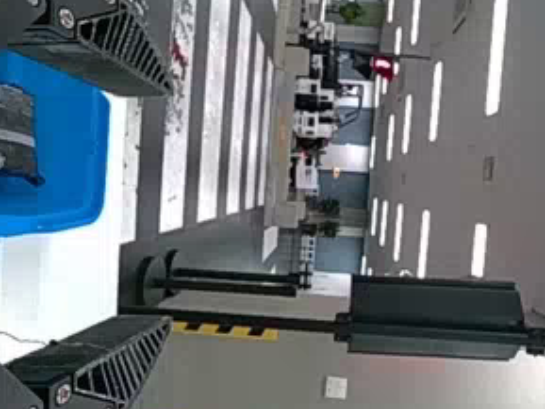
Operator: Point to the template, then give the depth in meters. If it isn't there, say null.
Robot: null
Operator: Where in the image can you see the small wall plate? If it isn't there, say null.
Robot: (336, 387)
